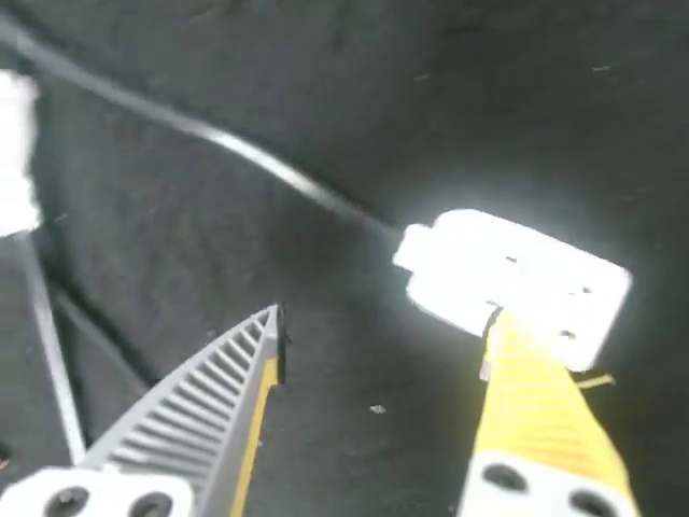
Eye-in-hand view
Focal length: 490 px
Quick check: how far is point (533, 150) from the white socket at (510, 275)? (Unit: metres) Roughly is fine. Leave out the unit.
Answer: 0.04
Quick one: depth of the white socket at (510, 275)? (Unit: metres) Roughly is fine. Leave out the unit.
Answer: 0.14
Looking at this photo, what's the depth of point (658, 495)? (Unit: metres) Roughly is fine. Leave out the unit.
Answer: 0.15
